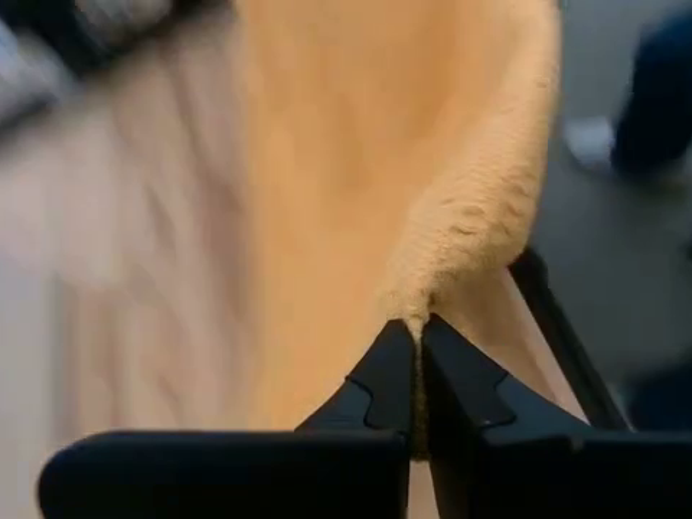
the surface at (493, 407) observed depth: 2.6 in.
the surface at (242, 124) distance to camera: 20.1 in.
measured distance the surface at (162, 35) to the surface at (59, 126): 7.3 in.
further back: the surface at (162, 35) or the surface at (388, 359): The surface at (162, 35).
